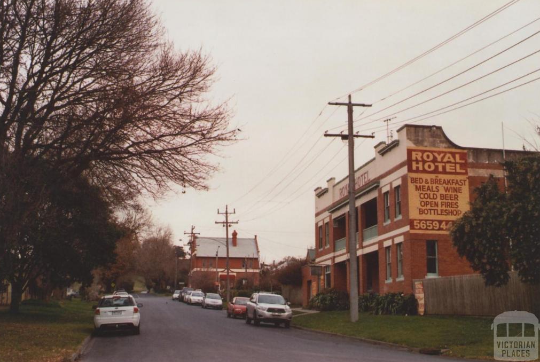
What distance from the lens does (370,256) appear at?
40667 millimetres

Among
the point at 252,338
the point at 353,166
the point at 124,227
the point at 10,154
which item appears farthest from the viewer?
the point at 124,227

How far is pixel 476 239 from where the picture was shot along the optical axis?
22.6 metres

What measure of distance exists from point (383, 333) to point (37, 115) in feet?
47.3

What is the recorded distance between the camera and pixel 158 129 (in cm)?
2053

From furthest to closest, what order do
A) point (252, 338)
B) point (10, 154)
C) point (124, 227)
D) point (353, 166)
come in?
point (124, 227), point (353, 166), point (252, 338), point (10, 154)

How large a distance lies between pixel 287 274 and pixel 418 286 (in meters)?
28.3

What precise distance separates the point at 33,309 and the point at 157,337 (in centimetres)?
1890

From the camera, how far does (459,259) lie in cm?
3230

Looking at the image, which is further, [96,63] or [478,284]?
[478,284]

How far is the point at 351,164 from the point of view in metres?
29.2

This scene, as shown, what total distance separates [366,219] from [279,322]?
14042mm

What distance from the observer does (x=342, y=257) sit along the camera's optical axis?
4373 centimetres

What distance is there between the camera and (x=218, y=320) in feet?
116

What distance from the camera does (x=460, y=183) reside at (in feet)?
108

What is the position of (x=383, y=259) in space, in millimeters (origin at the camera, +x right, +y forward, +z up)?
(6522, 35604, -4516)

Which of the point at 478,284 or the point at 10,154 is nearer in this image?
the point at 10,154

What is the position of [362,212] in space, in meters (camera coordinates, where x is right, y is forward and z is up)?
(6.04, 40.38, -2.07)

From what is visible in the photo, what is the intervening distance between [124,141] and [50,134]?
2.63 meters

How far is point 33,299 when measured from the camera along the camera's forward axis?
5076 centimetres

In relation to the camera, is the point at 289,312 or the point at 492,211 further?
the point at 289,312

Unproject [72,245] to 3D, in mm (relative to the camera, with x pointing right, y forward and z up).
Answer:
(-9780, 30801, -3220)

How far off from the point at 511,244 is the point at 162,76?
13.0m
